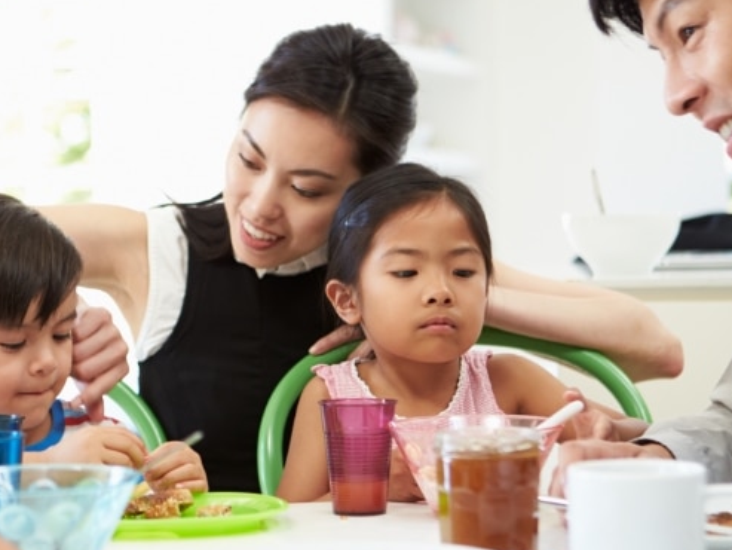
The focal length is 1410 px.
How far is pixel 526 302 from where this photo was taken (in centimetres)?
202

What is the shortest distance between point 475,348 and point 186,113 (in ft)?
6.58

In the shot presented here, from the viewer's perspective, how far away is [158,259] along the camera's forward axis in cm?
220

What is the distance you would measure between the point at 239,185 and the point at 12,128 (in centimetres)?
176

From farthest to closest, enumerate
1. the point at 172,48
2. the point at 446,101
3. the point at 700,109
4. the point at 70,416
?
the point at 446,101, the point at 172,48, the point at 70,416, the point at 700,109

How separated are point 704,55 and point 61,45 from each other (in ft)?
8.45

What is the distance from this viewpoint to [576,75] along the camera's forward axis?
5390mm

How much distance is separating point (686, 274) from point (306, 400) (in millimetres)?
1411

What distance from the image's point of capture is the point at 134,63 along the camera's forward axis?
3890mm

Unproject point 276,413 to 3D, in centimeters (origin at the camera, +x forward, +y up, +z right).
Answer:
(190, -19, -12)

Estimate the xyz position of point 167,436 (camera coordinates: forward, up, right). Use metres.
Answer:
(2.14, -0.25, -0.30)

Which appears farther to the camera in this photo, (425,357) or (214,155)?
(214,155)

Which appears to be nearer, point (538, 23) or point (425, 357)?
point (425, 357)

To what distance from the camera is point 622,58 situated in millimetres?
5293

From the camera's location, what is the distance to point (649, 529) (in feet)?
3.18

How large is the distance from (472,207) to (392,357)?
0.81ft

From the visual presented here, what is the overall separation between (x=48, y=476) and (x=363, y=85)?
3.83 ft

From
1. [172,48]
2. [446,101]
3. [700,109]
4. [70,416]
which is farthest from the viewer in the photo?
[446,101]

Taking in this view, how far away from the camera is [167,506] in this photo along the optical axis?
1.38 meters

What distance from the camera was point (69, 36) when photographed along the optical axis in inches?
149

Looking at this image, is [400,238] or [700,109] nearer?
[700,109]

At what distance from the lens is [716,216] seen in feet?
12.5

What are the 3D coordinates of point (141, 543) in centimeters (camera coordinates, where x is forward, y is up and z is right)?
(127, -24, -20)
